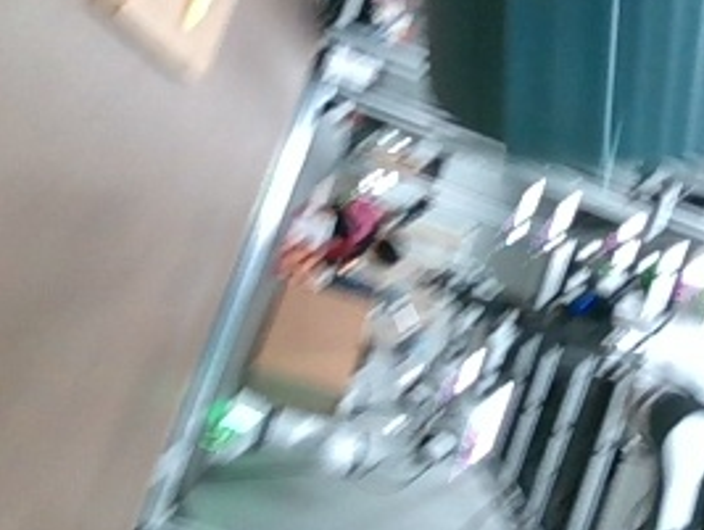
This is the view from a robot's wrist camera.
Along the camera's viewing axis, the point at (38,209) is 72.1 cm out.
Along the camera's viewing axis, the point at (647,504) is 130.8 cm out.
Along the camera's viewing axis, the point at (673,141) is 24.9 cm out.
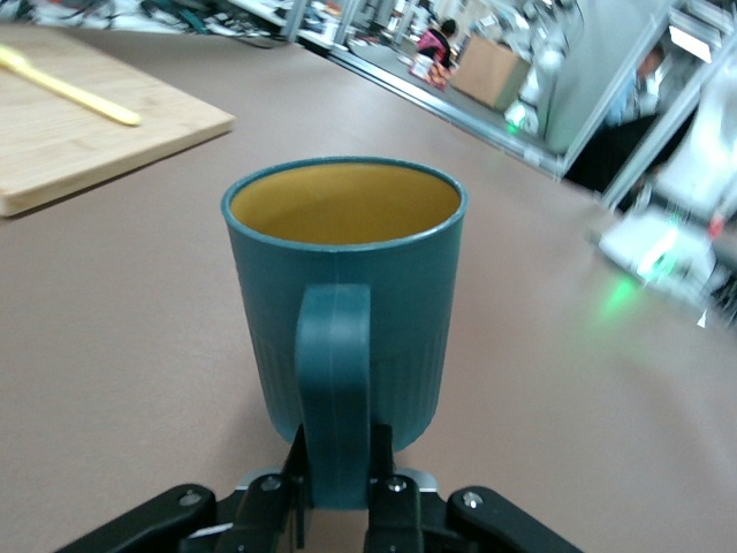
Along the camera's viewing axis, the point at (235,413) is 22.2 cm out.
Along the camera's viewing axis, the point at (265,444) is 21.6 cm out.
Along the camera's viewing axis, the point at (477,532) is 10.0 cm out.
